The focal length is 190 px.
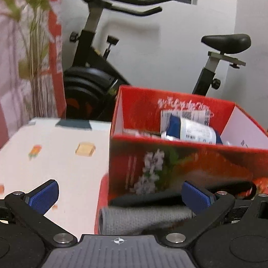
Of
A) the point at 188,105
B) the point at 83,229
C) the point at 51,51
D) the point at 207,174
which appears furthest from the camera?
the point at 51,51

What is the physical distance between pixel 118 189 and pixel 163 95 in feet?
0.815

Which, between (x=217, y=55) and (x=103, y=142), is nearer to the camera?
(x=103, y=142)

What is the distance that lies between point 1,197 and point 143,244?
12.31 inches

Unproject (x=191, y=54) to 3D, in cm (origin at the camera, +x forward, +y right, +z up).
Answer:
(102.8, 34.8, 46.9)

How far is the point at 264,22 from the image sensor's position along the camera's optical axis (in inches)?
24.91

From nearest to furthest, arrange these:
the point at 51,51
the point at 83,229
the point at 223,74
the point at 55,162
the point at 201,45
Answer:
the point at 83,229 → the point at 55,162 → the point at 51,51 → the point at 201,45 → the point at 223,74

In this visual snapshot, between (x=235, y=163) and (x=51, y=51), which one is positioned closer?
(x=235, y=163)

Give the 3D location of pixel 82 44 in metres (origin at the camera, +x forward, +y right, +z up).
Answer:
(0.754, -0.222, 0.399)

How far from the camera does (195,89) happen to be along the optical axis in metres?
0.869

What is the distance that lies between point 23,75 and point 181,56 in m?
0.890

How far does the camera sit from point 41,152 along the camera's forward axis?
0.383 m

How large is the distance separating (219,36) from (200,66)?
343 mm

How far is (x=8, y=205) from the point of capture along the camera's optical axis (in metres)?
0.073

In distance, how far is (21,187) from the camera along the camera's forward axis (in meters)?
0.288

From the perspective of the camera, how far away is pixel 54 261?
0.044m

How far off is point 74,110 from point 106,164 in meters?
0.596

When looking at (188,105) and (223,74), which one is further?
(223,74)

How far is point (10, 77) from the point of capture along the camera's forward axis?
376 millimetres

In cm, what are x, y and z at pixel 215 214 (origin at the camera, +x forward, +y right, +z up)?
(6.8, 3.4, -3.3)

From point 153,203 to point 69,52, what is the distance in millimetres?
1048

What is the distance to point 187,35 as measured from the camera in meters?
0.974

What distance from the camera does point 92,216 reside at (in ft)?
0.874
